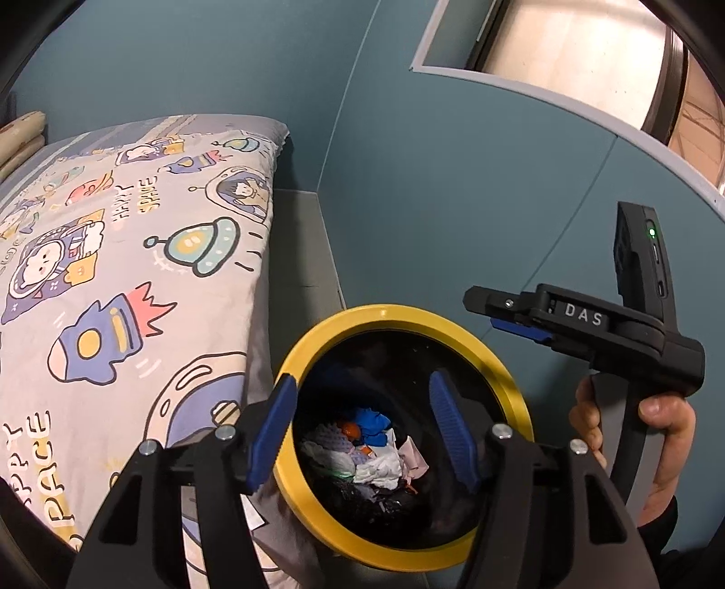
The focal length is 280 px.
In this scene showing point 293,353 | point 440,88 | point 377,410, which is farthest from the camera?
point 440,88

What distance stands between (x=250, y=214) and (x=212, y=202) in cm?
8.7

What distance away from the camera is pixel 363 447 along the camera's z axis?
0.378m

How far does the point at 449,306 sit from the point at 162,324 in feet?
1.540

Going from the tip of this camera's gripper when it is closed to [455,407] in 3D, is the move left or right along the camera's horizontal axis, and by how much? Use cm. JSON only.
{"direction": "right", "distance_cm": 3.4}

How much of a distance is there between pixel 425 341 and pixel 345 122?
132.4 cm

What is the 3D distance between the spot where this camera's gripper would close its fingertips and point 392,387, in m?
0.248

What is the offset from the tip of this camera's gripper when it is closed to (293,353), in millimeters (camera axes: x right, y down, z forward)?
(-59, 4, 102)

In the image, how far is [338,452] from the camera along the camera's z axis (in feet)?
1.059

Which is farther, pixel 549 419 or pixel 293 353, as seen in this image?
pixel 549 419

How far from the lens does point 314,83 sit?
1.128 metres

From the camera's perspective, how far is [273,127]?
1093mm

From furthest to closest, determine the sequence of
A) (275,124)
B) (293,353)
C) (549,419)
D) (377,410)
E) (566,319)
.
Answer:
(275,124) > (377,410) > (549,419) > (293,353) > (566,319)

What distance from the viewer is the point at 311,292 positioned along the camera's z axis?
1061 mm

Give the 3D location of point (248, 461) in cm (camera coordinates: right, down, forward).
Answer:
(-3.3, 4.4, 6.8)

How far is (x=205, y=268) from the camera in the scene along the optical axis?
35.5 centimetres

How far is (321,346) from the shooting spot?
0.252 meters

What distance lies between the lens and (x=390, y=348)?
0.329 m

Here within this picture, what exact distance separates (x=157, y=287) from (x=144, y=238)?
132mm

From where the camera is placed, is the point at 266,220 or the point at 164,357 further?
the point at 266,220

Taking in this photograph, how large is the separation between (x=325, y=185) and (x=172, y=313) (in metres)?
1.381

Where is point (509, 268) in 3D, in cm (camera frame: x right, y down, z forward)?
(21.9, -6.0, 37.6)

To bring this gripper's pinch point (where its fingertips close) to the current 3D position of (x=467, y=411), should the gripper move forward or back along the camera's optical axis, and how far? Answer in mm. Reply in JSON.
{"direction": "back", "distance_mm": 41}

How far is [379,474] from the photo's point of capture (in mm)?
318

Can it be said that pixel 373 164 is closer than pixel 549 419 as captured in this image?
No

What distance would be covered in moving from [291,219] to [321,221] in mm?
166

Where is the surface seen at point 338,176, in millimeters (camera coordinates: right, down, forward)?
(-120, -634, 1236)
